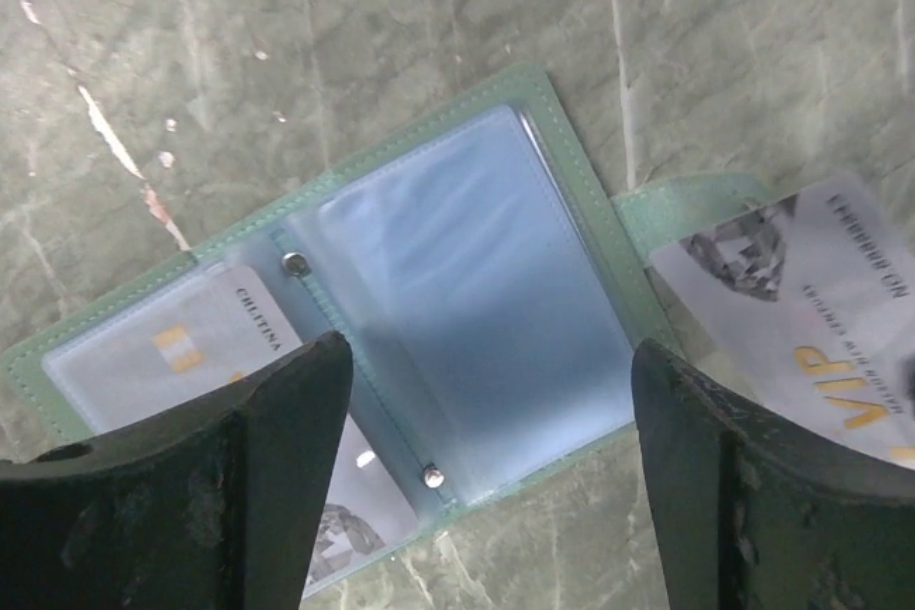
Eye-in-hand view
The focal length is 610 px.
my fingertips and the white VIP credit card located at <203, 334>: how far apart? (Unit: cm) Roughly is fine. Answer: 7
